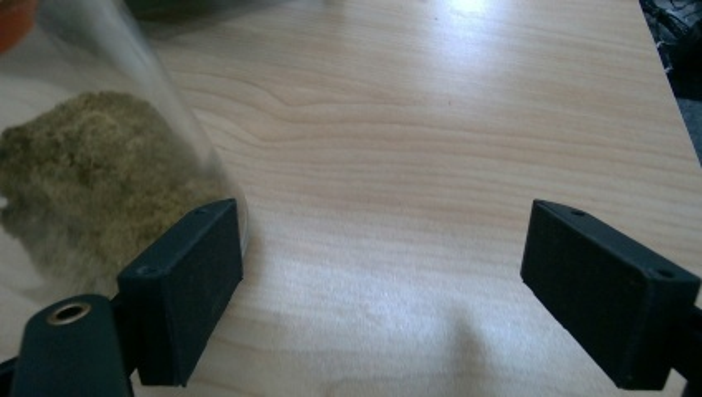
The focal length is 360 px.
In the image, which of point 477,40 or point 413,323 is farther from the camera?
point 477,40

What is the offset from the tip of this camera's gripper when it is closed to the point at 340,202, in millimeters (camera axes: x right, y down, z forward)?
(-14, -4, 57)

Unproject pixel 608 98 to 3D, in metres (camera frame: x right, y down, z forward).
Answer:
(0.150, -0.058, 0.207)

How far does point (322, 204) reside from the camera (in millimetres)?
169

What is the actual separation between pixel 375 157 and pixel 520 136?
0.262 ft

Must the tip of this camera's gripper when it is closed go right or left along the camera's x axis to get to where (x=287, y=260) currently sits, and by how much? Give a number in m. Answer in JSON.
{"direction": "left", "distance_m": 0.036}

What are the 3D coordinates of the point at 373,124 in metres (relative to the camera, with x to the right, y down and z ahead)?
(0.013, -0.040, 0.198)

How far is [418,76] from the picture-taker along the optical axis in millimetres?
220

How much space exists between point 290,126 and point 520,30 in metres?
0.177

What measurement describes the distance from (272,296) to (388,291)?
4.8 cm

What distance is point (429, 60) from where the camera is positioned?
229mm

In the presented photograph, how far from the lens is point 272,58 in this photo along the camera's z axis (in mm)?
233

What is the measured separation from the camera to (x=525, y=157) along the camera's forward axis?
0.602ft

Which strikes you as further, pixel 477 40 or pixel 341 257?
pixel 477 40

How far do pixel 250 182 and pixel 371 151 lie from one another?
6.3 cm

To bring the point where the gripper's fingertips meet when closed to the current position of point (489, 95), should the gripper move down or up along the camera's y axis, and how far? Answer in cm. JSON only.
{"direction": "up", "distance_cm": 6.7}

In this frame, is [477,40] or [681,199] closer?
[681,199]

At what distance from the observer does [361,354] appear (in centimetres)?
13.8

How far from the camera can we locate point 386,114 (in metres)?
0.202

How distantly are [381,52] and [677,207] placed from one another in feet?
0.589

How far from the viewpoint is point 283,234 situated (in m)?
0.162

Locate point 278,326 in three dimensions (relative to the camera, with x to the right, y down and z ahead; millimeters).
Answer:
(-28, 51, 142)

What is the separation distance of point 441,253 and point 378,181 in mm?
46

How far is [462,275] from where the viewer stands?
0.497ft

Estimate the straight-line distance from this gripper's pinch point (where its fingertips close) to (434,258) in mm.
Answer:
54
